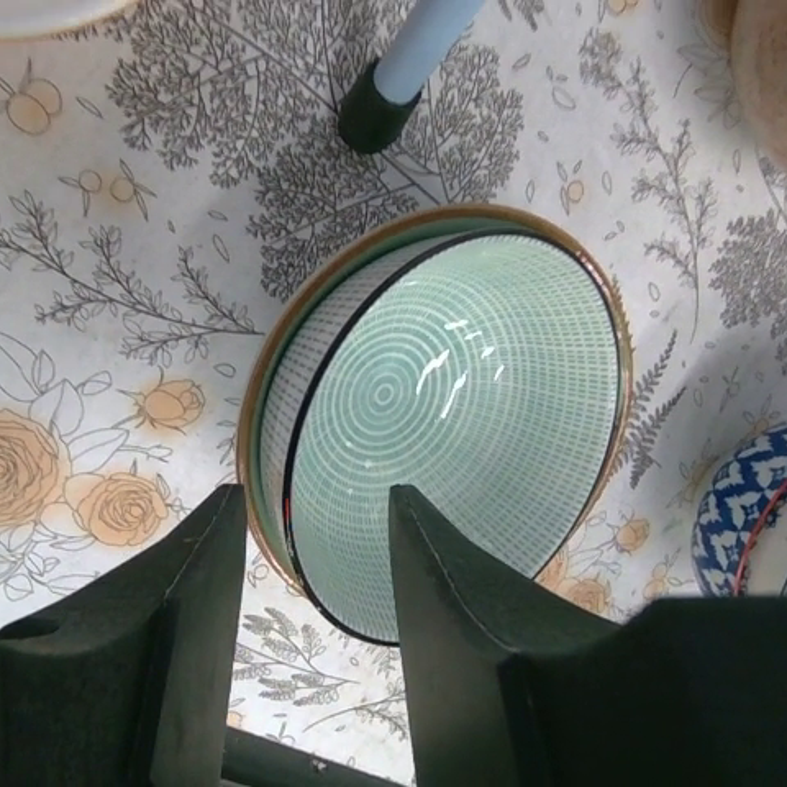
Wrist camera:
Input: What's the distance to the blue-and-white bowl at column 755, row 476 from the camera position? I need it in inches. A rough figure will do.
Output: 11 inches.
Input: What's the left-right separation from the fingertips to the blue-and-white bowl at column 755, row 476? I need it in inches. A rough figure will do.
Output: Right by 7 inches.
